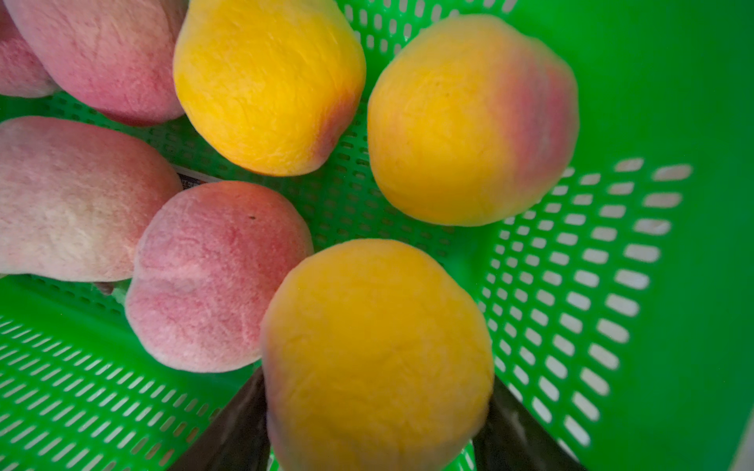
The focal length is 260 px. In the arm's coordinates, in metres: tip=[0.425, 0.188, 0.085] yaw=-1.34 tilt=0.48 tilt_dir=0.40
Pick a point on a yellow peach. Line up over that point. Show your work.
Yellow peach: pixel (376, 346)
Going straight down, the gripper lands at: (369, 377)
Error right in the picture ≈ 0.003 m
Error up in the picture ≈ 0.022 m
Picture right, in the arm's axes = (cos(yaw), sin(yaw)) = (cos(-1.34), sin(-1.34)) = (0.229, -0.973)
Picture up, in the arm's axes = (-sin(yaw), cos(yaw)) = (0.973, 0.229)
Move = error right * picture right + error up * picture up = 0.003 * (0.229, -0.973) + 0.022 * (0.973, 0.229) = (0.022, 0.002) m
Goal = tip + move = (0.425, 0.188) + (0.022, 0.002) = (0.447, 0.190) m
Distance to move = sqrt(0.022^2 + 0.002^2) = 0.022 m
Lined up already (within 0.02 m)? 0.022 >= 0.02, so no
